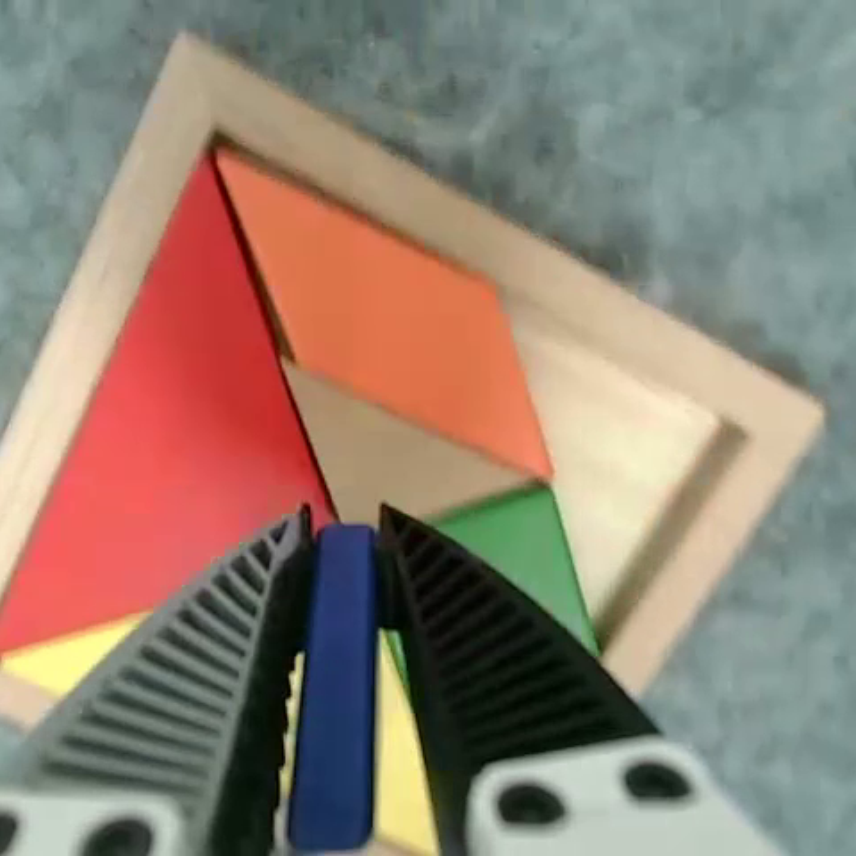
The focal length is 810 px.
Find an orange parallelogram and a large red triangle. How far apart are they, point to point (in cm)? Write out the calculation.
Orange parallelogram: pixel (395, 321), depth: about 12.4 cm
Large red triangle: pixel (181, 446), depth: about 13.0 cm
Offset across the image: about 3.9 cm
Depth offset = 13.0 - 12.4 = 0.6 cm
Distance = sqrt(offset across the image^2 + depth offset^2) = sqrt(3.9^2 + 0.6^2) = 3.9 cm
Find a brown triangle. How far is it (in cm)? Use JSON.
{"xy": [395, 464], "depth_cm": 13.2}
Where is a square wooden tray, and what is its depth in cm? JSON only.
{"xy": [72, 339], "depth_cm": 12.5}
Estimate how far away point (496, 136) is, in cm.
12.0
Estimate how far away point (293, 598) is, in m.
0.11
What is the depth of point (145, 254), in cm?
12.1
